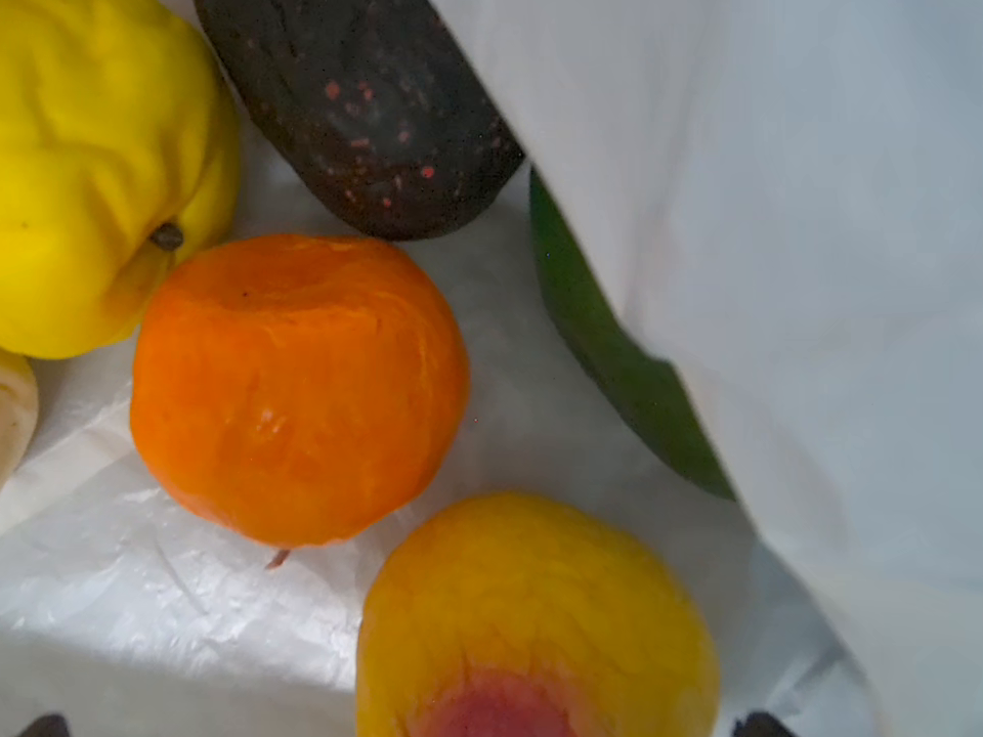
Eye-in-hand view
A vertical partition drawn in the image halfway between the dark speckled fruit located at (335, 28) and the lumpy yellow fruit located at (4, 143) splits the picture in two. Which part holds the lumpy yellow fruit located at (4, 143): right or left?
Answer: Left.
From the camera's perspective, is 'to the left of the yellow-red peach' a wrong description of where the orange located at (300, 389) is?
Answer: No.
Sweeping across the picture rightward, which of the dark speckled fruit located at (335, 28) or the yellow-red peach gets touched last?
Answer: The yellow-red peach.
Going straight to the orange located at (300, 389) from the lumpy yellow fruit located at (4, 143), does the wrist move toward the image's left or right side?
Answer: Right.
